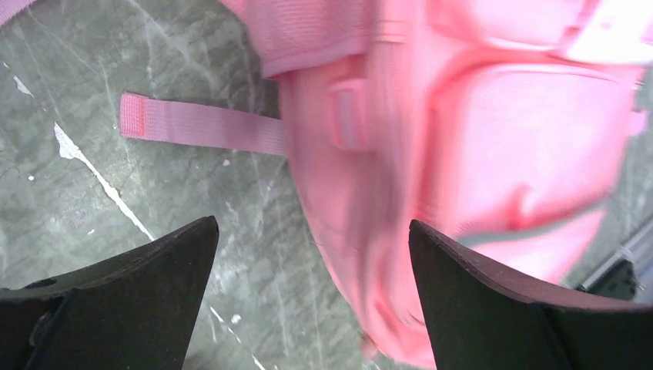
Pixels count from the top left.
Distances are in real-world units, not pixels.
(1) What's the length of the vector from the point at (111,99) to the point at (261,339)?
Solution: 205 mm
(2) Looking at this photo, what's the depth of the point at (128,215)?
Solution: 215 mm
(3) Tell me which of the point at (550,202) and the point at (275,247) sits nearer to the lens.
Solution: The point at (550,202)
